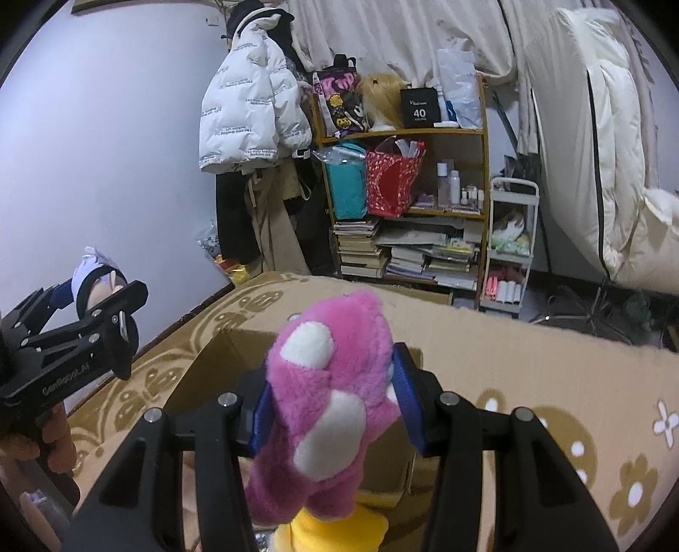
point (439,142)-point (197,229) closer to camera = point (439,142)
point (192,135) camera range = 41 inches
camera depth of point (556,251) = 37 inches
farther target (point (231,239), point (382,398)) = point (231,239)
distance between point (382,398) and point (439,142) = 47 inches
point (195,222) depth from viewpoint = 46 inches
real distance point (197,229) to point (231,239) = 10 inches
